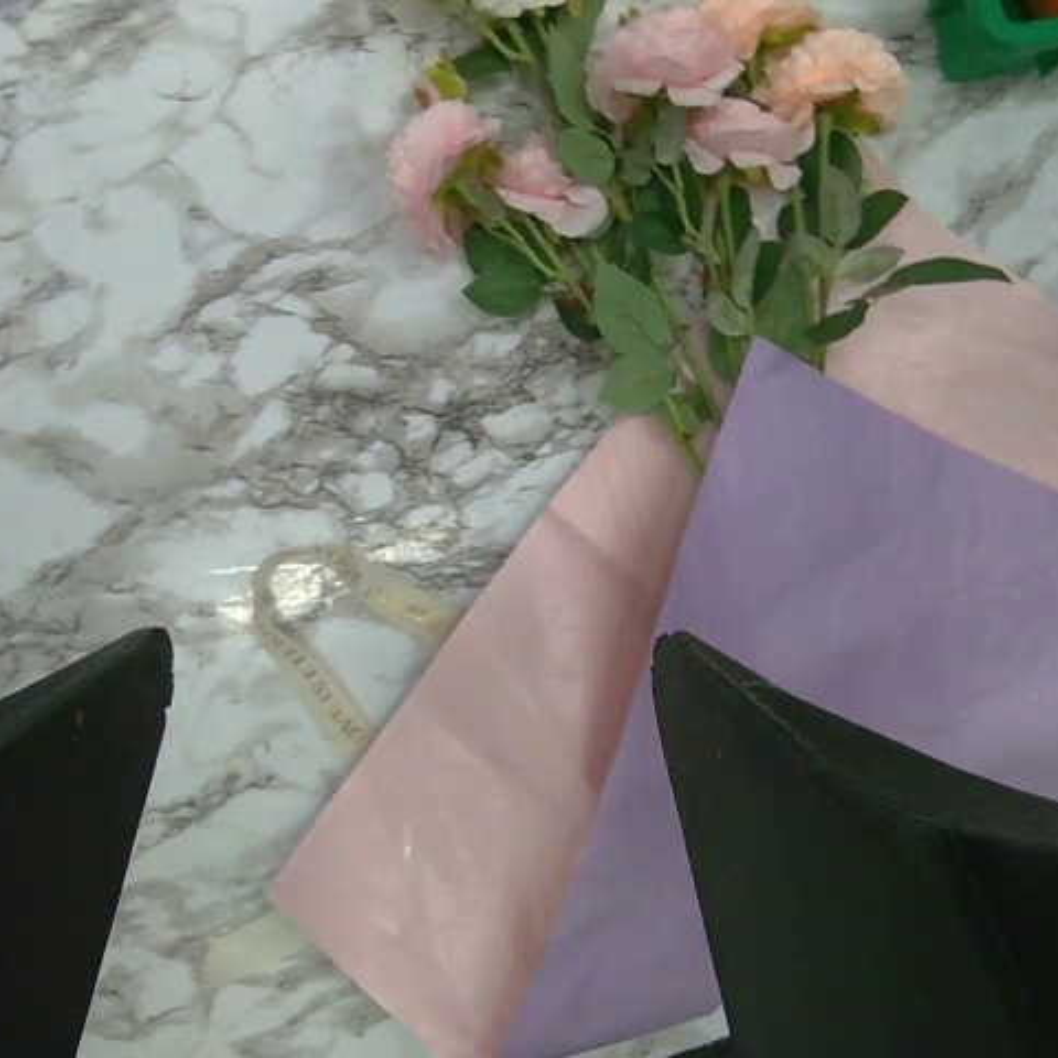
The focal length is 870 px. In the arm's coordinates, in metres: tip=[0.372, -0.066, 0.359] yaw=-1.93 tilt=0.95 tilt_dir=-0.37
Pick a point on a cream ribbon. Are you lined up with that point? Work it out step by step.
Cream ribbon: pixel (391, 596)
Spot straight below the gripper: (432, 618)
Error right in the image ≈ -0.023 m
Error up in the image ≈ 0.014 m
Image right, in the arm's axes = (cos(yaw), sin(yaw)) = (cos(-1.93), sin(-1.93)) = (-0.352, -0.936)
Image up, in the arm's axes = (-sin(yaw), cos(yaw)) = (0.936, -0.352)
Move = error right × image right + error up × image up = -0.023 × (-0.352, -0.936) + 0.014 × (0.936, -0.352) = (0.021, 0.017) m
Target = tip + move = (0.372, -0.066) + (0.021, 0.017) = (0.393, -0.049) m
Length of the move = √(0.021² + 0.017²) = 0.027 m
Lined up (within 0.02 m)? 0.027 ≥ 0.02, so no
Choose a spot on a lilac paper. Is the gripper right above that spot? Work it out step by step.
Lilac paper: pixel (935, 596)
Spot straight below the gripper: (432, 618)
Error right in the image ≈ 0.283 m
Error up in the image ≈ 0.010 m
Image right, in the arm's axes = (cos(yaw), sin(yaw)) = (cos(-1.93), sin(-1.93)) = (-0.352, -0.936)
Image up, in the arm's axes = (-sin(yaw), cos(yaw)) = (0.936, -0.352)
Move = error right × image right + error up × image up = 0.283 × (-0.352, -0.936) + 0.010 × (0.936, -0.352) = (-0.090, -0.268) m
Target = tip + move = (0.372, -0.066) + (-0.090, -0.268) = (0.282, -0.334) m
Length of the move = √((-0.090)² + (-0.268)²) = 0.283 m
Lined up (within 0.02 m)? 0.283 ≥ 0.02, so no
